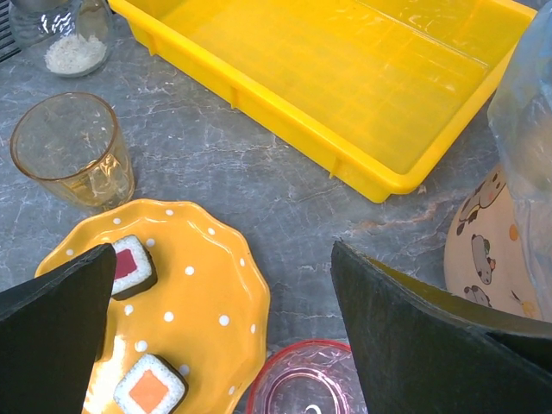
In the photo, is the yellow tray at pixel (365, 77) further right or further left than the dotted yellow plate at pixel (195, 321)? right
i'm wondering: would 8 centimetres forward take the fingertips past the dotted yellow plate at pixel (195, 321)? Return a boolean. True
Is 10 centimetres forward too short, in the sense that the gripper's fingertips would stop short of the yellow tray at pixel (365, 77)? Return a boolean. True
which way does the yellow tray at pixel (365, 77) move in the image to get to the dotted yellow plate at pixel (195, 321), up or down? down
